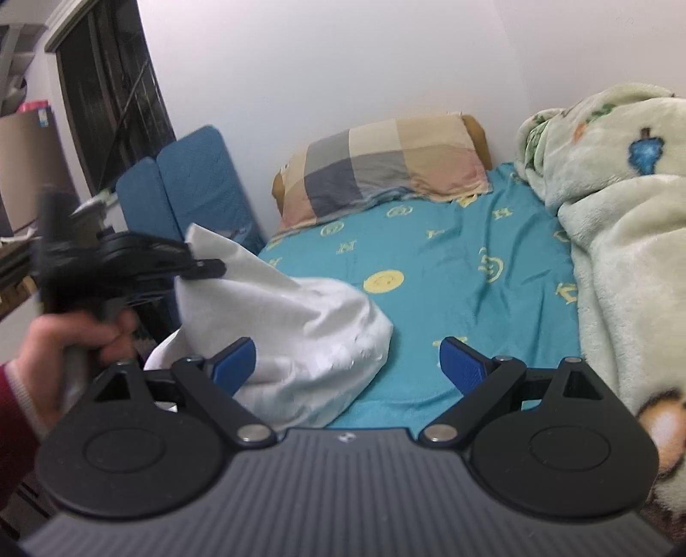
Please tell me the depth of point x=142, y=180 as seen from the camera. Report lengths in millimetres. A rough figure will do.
Around 1260 millimetres
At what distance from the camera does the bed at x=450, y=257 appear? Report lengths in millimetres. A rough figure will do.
Around 542 millimetres
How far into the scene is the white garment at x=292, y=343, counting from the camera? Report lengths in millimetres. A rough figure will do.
Around 296 millimetres
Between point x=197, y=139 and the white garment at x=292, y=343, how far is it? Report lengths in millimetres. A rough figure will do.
Around 1303 millimetres
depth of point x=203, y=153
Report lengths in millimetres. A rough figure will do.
Around 1259 millimetres
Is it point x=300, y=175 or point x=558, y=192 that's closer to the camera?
Point x=558, y=192
